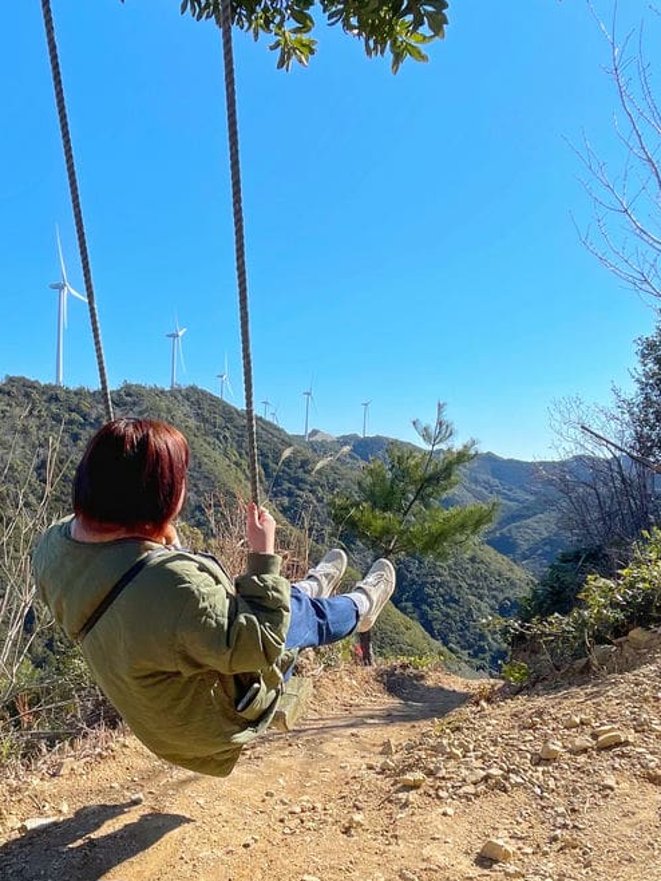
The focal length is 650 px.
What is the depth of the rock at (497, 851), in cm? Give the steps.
Edge pixels: (477, 853), (513, 853)
Real size ≈ 10.8 cm
Apparent size = 513 − 477 = 36 px
Depth = focal length × real size / apparent size = 650 × 10.8 / 36 = 195.0 cm
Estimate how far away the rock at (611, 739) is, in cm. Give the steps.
Edge pixels: (595, 746), (627, 736)
Real size ≈ 13.2 cm
Apparent size = √((627 − 595)² + (746 − 736)²) = 34 px
Depth = focal length × real size / apparent size = 650 × 13.2 / 34 = 252.4 cm
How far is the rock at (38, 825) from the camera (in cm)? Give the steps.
Edge pixels: (22, 829), (59, 819)
Real size ≈ 15.9 cm
Apparent size = √((59 − 22)² + (829 − 819)²) = 38 px
Depth = focal length × real size / apparent size = 650 × 15.9 / 38 = 272.0 cm
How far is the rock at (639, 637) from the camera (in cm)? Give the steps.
Edge pixels: (624, 639), (658, 639)
Real size ≈ 18.9 cm
Apparent size = 658 − 624 = 34 px
Depth = focal length × real size / apparent size = 650 × 18.9 / 34 = 361.3 cm
